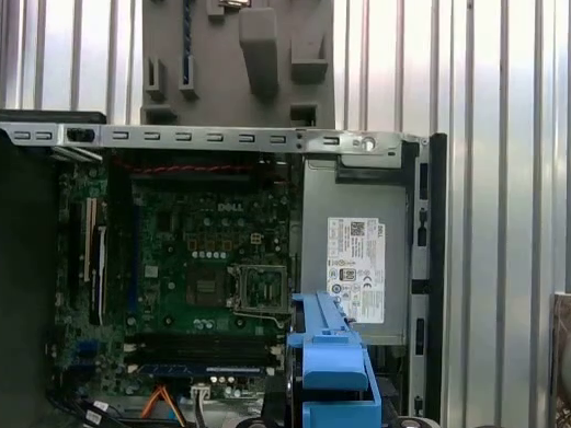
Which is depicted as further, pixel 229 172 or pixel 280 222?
pixel 280 222

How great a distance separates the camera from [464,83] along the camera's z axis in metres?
0.49

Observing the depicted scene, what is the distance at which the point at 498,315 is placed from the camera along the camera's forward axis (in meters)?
0.47

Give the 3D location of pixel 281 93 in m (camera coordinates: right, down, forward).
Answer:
(-0.005, -0.131, 0.481)

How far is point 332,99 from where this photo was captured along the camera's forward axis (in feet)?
1.58

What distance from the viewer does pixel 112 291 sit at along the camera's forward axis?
0.40m

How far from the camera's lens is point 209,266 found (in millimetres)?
456

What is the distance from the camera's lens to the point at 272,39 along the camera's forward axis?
0.34 metres

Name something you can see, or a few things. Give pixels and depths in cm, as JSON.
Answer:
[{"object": "disk", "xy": [328, 369], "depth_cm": 12.2}]

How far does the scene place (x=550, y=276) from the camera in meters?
0.48

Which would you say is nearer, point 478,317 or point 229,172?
point 229,172

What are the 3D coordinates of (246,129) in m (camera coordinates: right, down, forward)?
(-0.027, -0.059, 0.309)

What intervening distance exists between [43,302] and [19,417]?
0.10 m

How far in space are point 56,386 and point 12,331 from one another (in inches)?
3.72

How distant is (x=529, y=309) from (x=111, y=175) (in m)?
0.46

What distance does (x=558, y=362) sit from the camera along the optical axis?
46.5 cm

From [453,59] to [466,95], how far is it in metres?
0.04

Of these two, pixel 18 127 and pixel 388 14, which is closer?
pixel 18 127
